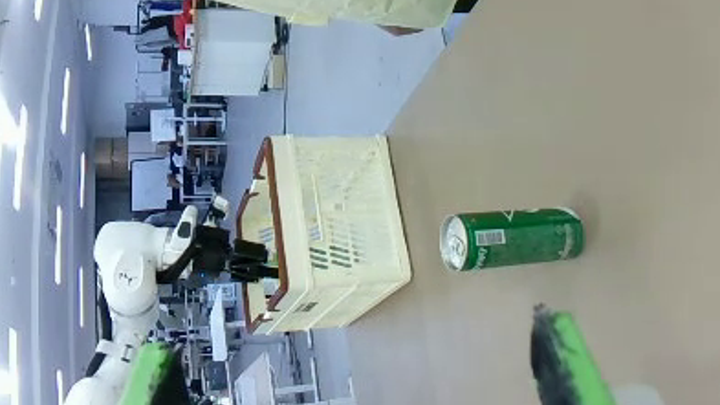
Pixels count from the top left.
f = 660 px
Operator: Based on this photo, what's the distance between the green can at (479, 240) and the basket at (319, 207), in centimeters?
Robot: ~46.0 centimeters
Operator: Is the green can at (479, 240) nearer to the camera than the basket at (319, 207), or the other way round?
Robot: I'd say the green can.
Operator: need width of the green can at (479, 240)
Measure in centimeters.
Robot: 4.8 centimeters wide.
